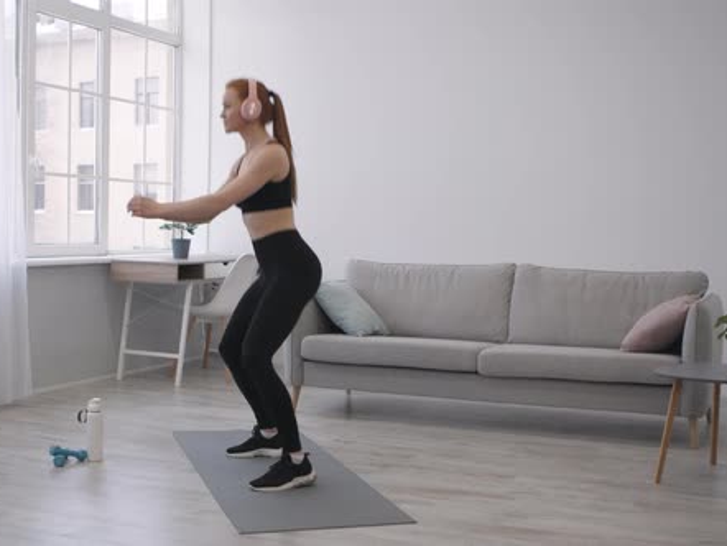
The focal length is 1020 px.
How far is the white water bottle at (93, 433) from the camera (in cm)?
415.2
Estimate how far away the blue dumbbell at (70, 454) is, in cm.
404.5
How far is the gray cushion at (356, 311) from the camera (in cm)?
542.6
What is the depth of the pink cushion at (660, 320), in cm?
477.7
